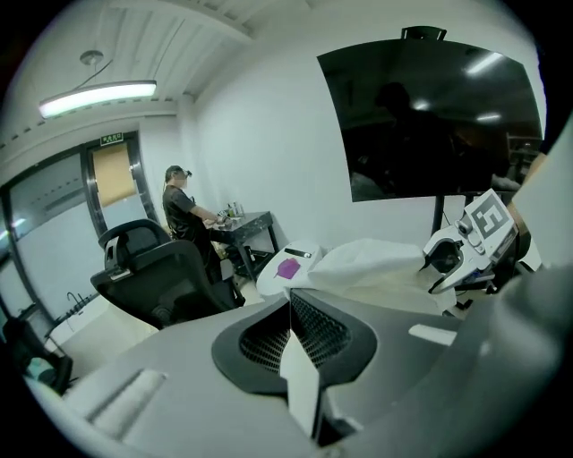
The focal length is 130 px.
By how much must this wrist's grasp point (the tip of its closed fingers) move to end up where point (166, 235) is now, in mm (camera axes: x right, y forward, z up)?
(-459, 286, 11)

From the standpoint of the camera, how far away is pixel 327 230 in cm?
118.4

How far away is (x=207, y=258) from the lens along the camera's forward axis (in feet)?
4.13

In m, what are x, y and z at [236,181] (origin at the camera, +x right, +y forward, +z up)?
(-0.632, 1.539, 0.523)

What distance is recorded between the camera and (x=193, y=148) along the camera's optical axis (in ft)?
5.24

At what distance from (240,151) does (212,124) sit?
694 mm

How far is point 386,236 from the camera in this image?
3.051 feet

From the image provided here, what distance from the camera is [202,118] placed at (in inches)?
57.12

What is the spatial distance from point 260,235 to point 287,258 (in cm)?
65.5

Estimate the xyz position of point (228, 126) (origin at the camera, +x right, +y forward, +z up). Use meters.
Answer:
(-0.696, 1.289, 1.130)

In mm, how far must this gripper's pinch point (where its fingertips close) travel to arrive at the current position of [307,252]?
1044

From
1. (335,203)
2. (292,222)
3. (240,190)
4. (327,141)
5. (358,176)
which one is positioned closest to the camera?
(358,176)

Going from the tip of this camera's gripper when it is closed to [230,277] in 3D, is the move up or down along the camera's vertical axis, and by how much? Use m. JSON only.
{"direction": "down", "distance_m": 0.269}

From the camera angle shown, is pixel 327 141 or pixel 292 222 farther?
pixel 292 222

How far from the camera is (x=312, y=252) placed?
3.652 ft

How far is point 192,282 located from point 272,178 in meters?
1.09

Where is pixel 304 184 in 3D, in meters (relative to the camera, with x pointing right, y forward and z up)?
(0.134, 1.128, 0.339)

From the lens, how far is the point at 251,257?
1424 millimetres

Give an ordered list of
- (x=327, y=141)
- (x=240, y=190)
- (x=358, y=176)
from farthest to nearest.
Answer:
(x=240, y=190), (x=327, y=141), (x=358, y=176)

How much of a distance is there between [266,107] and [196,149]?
132.0cm

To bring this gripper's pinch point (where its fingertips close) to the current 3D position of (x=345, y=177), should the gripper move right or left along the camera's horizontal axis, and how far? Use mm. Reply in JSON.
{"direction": "right", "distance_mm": 408}

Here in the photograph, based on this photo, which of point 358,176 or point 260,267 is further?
point 260,267

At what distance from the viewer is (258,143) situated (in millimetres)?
1195

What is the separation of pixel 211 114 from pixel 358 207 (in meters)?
2.06

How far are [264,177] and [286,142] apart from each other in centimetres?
41.1

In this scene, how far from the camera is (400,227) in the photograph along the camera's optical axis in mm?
849
